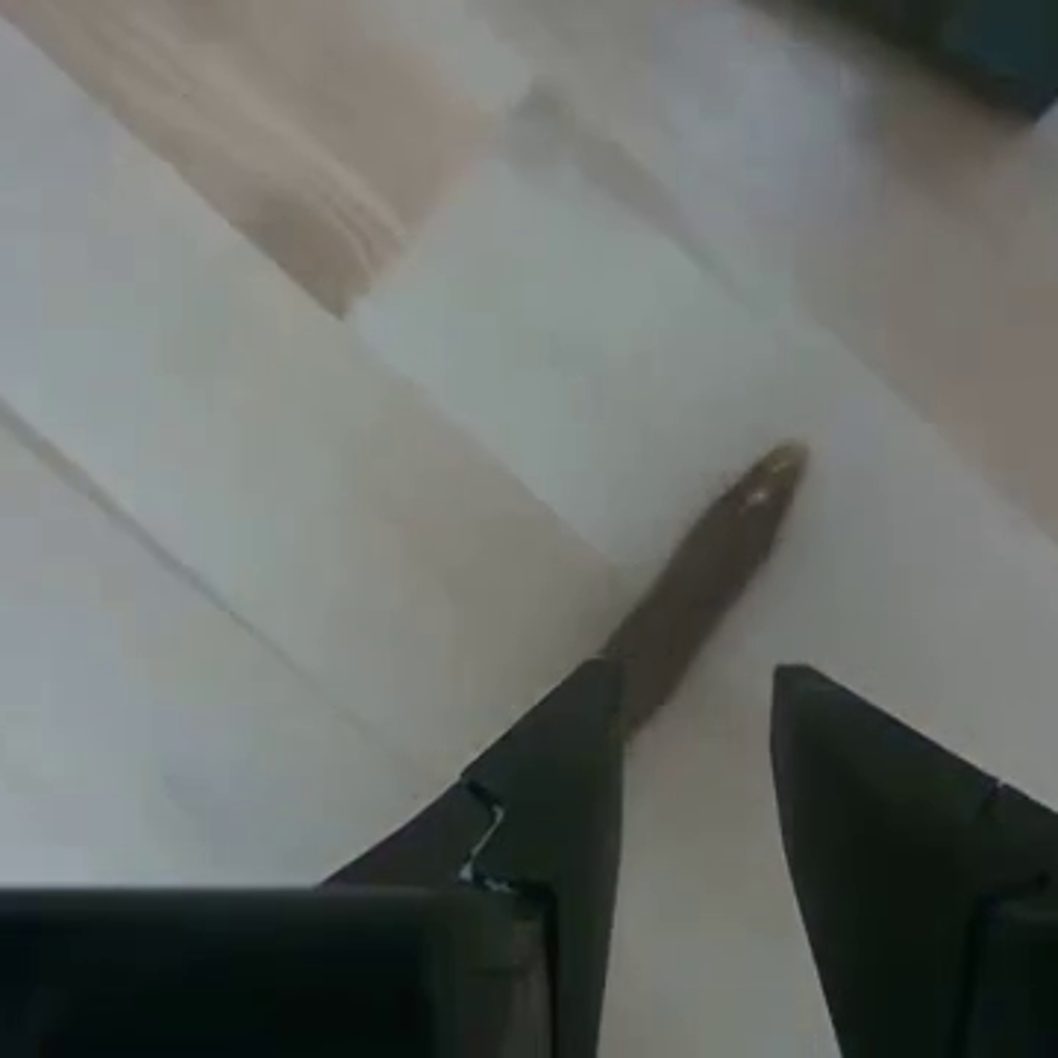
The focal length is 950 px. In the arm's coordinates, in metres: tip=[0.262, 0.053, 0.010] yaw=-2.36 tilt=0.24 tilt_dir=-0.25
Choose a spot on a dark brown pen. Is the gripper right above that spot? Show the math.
Dark brown pen: pixel (700, 583)
Where the gripper would land: (705, 640)
Gap right in the picture ≈ -0.001 m
Gap up in the picture ≈ 0.008 m
Picture right, in the arm's axes = (cos(yaw), sin(yaw)) = (cos(-2.36), sin(-2.36)) = (-0.710, -0.704)
Picture up, in the arm's axes = (-sin(yaw), cos(yaw)) = (0.704, -0.710)
Move = gap right × picture right + gap up × picture up = -0.001 × (-0.710, -0.704) + 0.008 × (0.704, -0.710) = (0.006, -0.005) m
Target = tip + move = (0.262, 0.053) + (0.006, -0.005) = (0.268, 0.048) m
Distance to move = √(0.006² + (-0.005)²) = 0.008 m
Lined up (within 0.02 m)? 0.008 < 0.02, so yes
